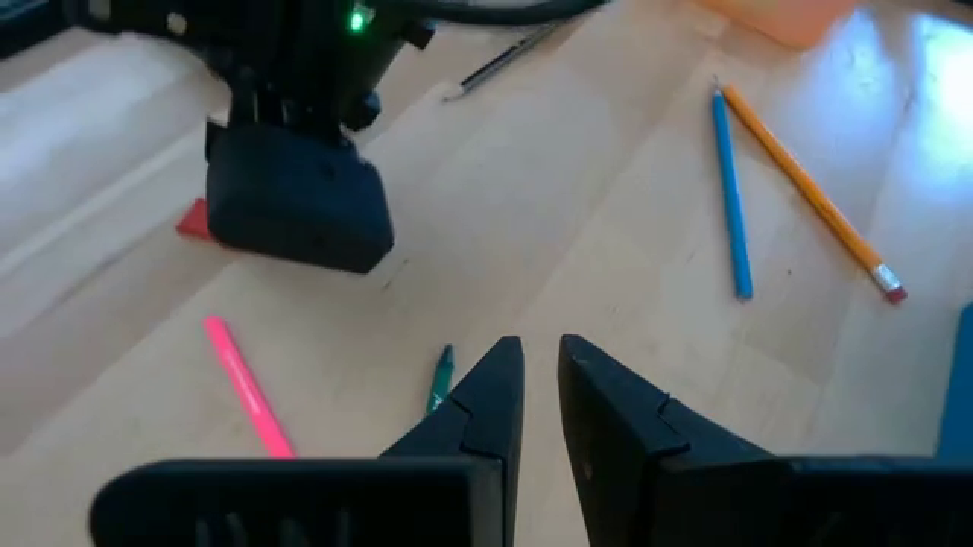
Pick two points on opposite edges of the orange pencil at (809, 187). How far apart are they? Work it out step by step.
Physical span ≈ 18.0 cm
Endpoints: (725, 85), (902, 299)
Span in the image = √((902 - 725)² + (299 - 85)²) = 278 px
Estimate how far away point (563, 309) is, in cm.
25.2
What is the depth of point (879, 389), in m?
0.240
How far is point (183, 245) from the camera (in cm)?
25.5
